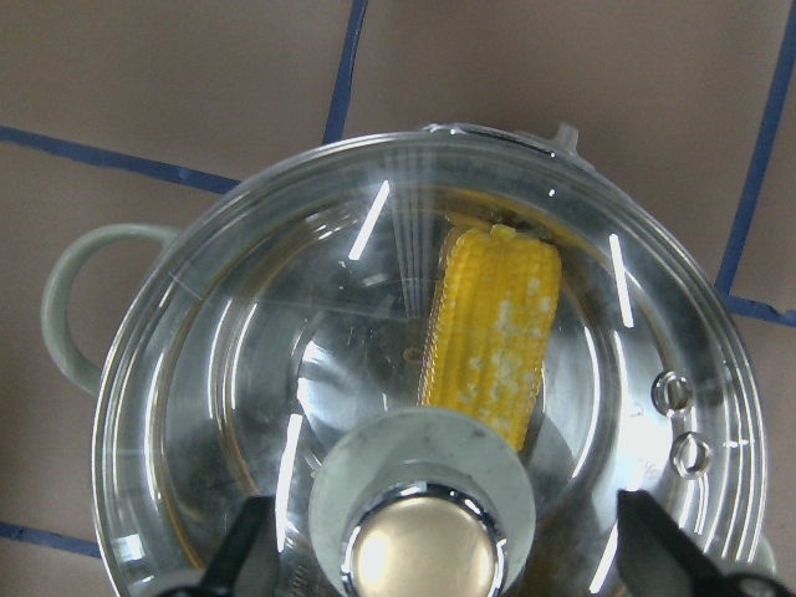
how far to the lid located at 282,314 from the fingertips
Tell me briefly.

The lid located at 282,314 is 0.153 m away.

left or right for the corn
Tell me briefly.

That's right.

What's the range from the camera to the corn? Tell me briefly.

It's roughly 0.241 m from the lens.

